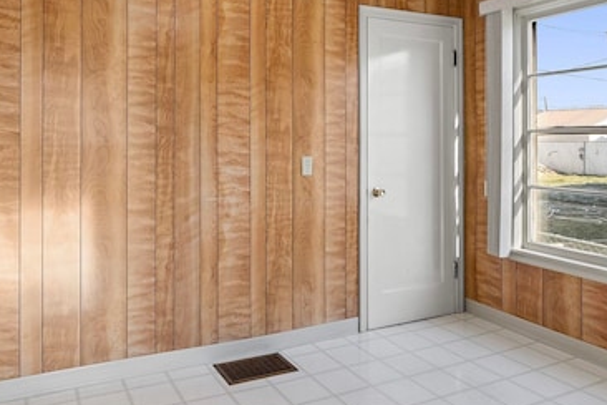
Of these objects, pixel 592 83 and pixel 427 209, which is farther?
pixel 427 209

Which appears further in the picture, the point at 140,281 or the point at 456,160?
the point at 456,160

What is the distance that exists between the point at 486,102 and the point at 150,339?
2722 millimetres

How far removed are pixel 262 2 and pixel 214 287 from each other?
174 centimetres

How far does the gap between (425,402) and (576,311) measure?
1268mm

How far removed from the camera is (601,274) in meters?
3.20

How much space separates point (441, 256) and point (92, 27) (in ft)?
9.47

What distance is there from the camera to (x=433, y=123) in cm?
379

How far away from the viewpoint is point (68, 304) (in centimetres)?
257

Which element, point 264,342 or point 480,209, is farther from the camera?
point 480,209

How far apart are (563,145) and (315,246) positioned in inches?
67.1

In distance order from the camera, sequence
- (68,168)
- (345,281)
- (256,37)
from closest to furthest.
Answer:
(68,168)
(256,37)
(345,281)

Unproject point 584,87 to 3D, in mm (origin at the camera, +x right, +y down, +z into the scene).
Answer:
(1698, -721, 3270)

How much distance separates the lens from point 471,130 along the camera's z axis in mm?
3880

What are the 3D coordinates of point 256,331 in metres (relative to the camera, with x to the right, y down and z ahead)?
(-0.30, 0.77, 3.17)

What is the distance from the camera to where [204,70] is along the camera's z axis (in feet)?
9.22

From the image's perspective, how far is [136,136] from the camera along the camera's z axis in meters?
2.65

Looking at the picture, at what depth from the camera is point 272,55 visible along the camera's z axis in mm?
3034

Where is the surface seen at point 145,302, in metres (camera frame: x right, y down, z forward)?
(-0.89, 0.55, 2.78)

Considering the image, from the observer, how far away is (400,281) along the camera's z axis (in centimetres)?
375

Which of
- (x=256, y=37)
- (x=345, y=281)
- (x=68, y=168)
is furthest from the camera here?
(x=345, y=281)

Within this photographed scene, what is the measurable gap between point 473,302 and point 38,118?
3.27 m

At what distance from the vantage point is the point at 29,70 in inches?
91.6
